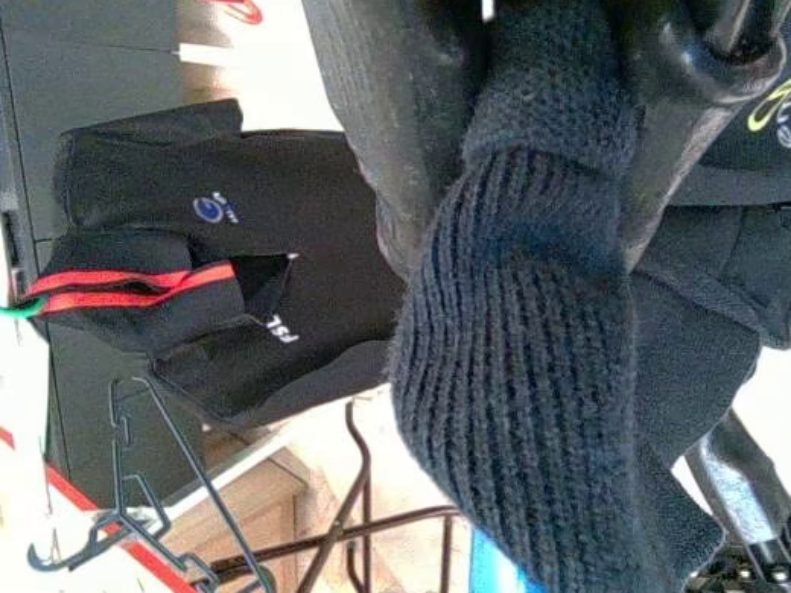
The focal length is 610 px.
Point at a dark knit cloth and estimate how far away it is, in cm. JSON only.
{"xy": [514, 347], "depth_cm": 5.5}
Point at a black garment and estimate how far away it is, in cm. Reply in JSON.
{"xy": [171, 190], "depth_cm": 69.1}
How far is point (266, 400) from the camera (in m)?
0.70
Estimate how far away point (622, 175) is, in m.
0.07
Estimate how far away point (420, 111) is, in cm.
6.1
